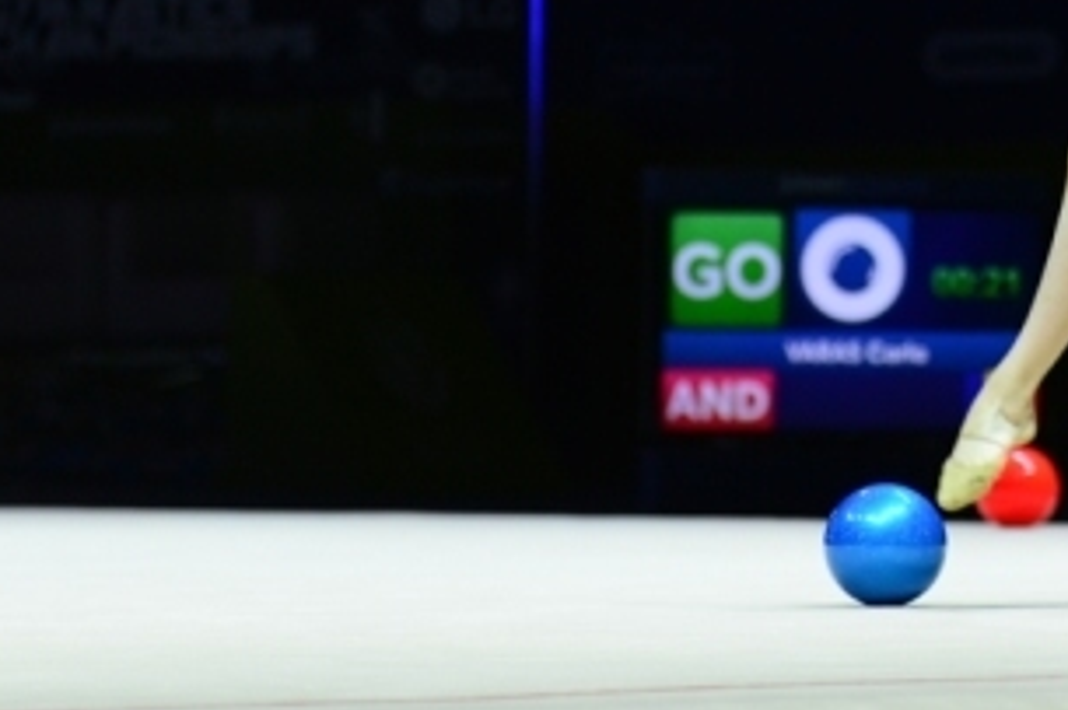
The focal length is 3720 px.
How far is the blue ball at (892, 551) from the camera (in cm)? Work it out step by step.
Edge pixels: (823, 539), (947, 539)
True size: about 26.5 cm
Apparent size = 947 - 823 = 124 px
Distance = focal length * true size / apparent size = 3720 * 26.5 / 124 = 795.0 cm
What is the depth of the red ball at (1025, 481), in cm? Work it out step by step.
Edge pixels: (980, 500), (1060, 500)
True size: about 26.1 cm
Apparent size = 1060 - 980 = 80 px
Distance = focal length * true size / apparent size = 3720 * 26.1 / 80 = 1213.7 cm
